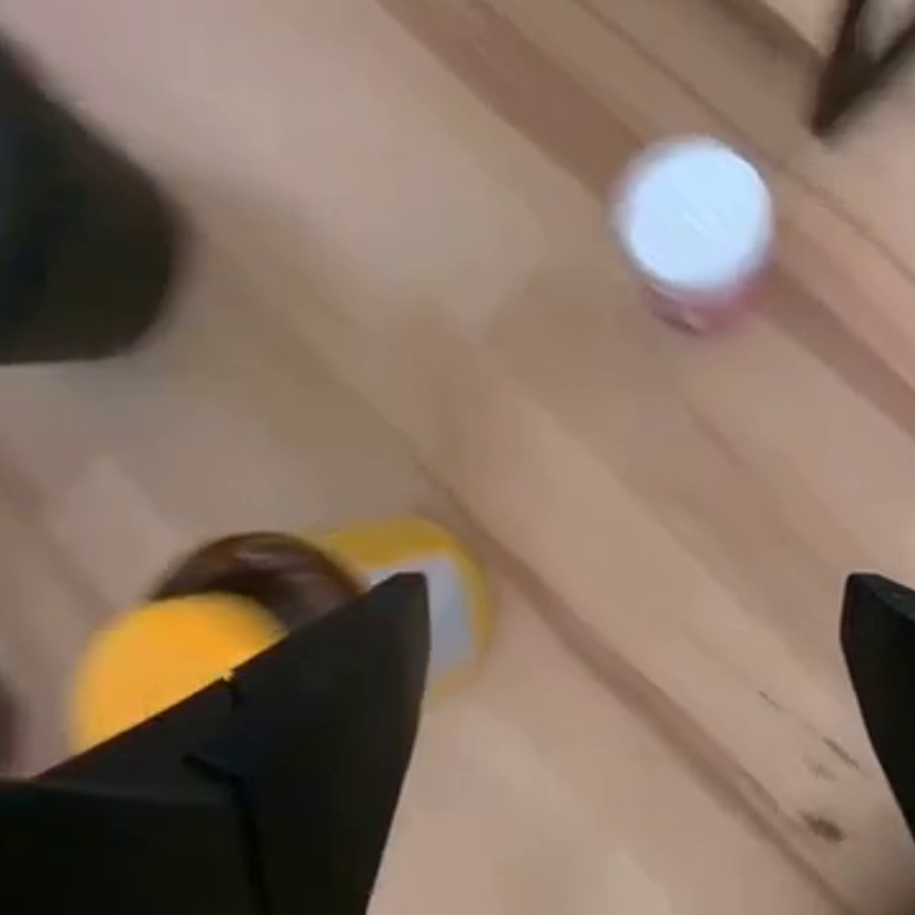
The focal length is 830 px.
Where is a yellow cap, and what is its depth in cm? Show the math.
Position in the image: (176, 644)
Opposite edges: (72, 701), (253, 602)
Apparent size = √((253 - 72)² + (701 - 602)²) = 206 px
Physical size ≈ 4.3 cm
Depth = focal length × physical size / apparent size = 830 × 4.3 / 206 = 17.3 cm
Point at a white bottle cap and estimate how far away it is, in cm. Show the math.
Position in the image: (690, 202)
Opposite edges: (613, 217), (771, 217)
Apparent size = 771 - 613 = 158 px
Physical size ≈ 4.1 cm
Depth = focal length × physical size / apparent size = 830 × 4.1 / 158 = 21.5 cm
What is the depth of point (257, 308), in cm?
32.2
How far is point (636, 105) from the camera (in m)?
0.296
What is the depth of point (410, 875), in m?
0.309
